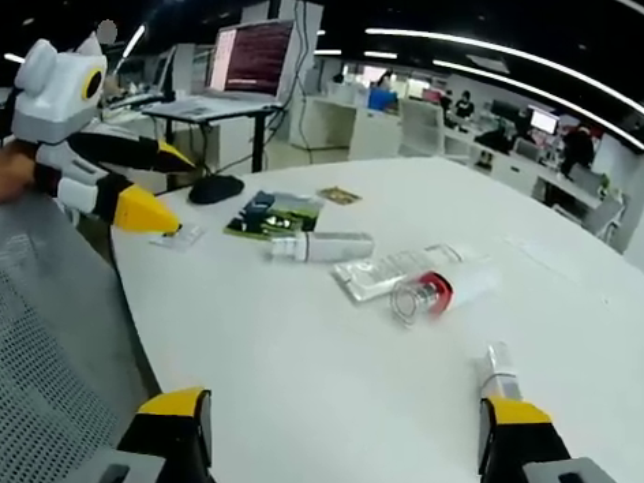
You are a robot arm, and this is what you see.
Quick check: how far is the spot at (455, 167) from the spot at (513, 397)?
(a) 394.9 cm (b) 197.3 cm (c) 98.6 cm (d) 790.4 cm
(c) 98.6 cm
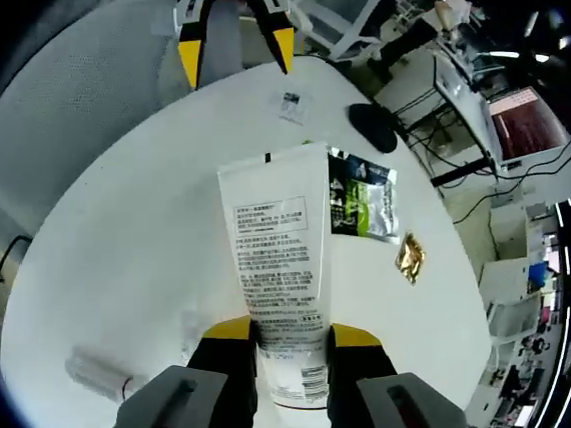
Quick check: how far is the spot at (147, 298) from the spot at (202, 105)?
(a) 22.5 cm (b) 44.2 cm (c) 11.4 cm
(a) 22.5 cm
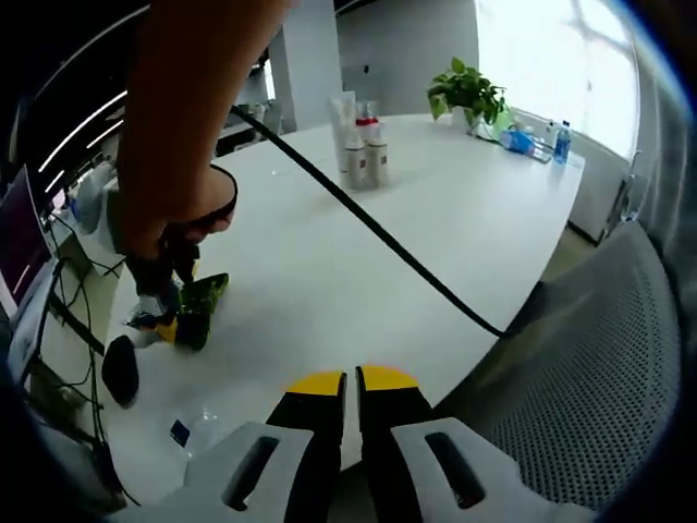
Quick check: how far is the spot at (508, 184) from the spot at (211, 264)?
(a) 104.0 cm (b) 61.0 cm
(b) 61.0 cm
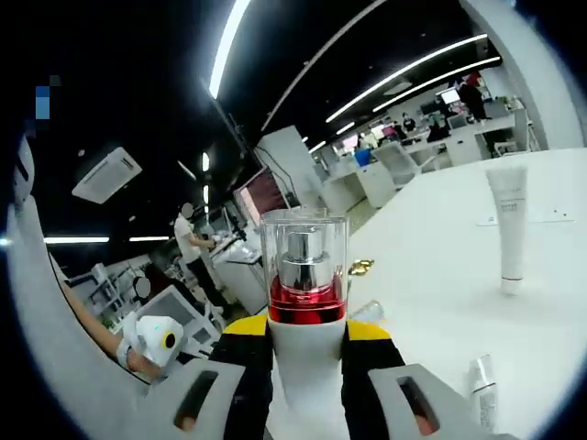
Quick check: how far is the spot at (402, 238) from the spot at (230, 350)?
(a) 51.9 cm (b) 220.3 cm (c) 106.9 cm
(a) 51.9 cm
